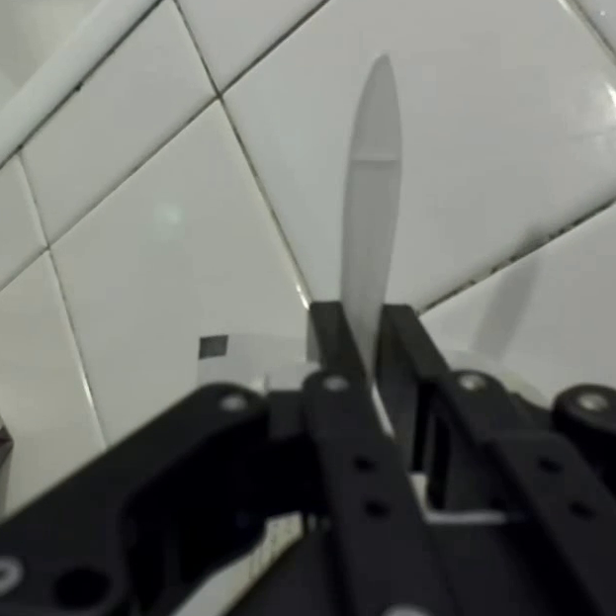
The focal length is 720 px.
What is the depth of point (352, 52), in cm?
24.7
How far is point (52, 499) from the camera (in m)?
0.096
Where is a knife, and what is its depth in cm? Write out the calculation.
Position in the image: (374, 194)
Opposite edges: (342, 211), (397, 217)
Size in the image = √((397 − 342)² + (217 − 211)²) = 55 px
Real size ≈ 1.3 cm
Depth = focal length × real size ÷ size in the image = 720 × 1.3 ÷ 55 = 17.0 cm
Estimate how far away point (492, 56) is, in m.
0.217
